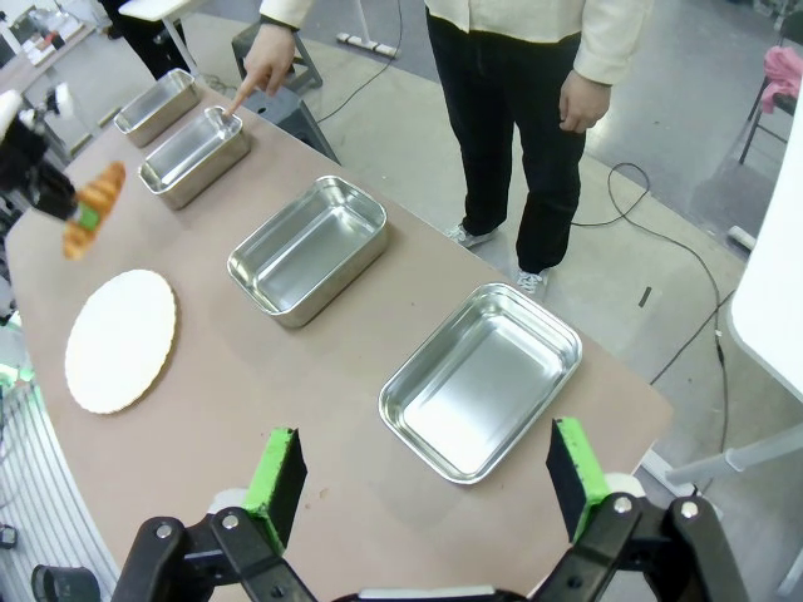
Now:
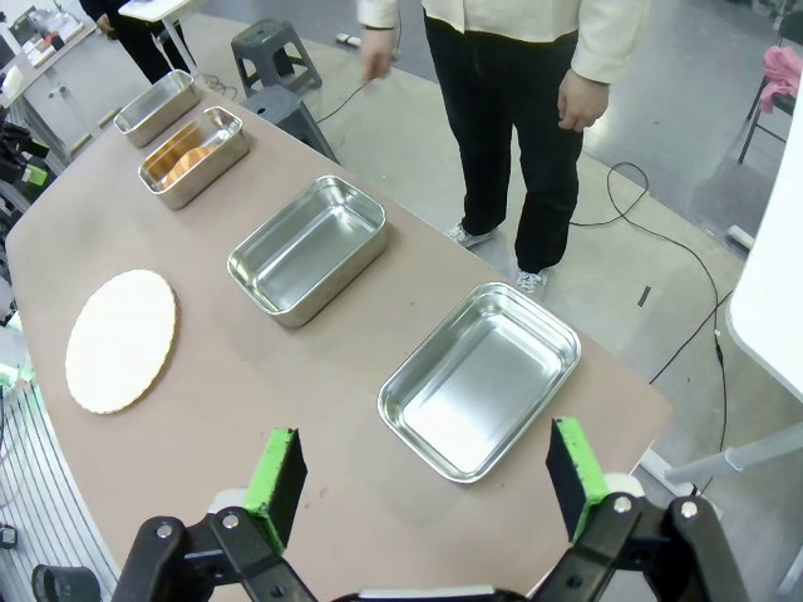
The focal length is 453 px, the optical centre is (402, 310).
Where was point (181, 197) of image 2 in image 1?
[181, 197]
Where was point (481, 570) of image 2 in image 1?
[481, 570]
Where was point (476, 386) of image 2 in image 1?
[476, 387]
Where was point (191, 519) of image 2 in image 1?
[190, 520]
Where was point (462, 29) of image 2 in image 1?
[466, 28]
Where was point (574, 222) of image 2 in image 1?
[575, 223]
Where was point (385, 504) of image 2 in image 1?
[386, 505]
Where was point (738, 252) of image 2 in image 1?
[739, 253]
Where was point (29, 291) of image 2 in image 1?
[29, 291]
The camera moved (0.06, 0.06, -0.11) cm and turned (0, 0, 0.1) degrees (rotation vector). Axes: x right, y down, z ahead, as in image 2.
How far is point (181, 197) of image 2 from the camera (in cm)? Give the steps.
In image 1: (181, 197)
Lens distortion: too large to triangulate
Depth by eye ≈ 65.1 cm
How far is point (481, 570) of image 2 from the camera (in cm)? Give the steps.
In image 1: (481, 570)
Lens distortion: too large to triangulate
Depth by eye ≈ 38.1 cm
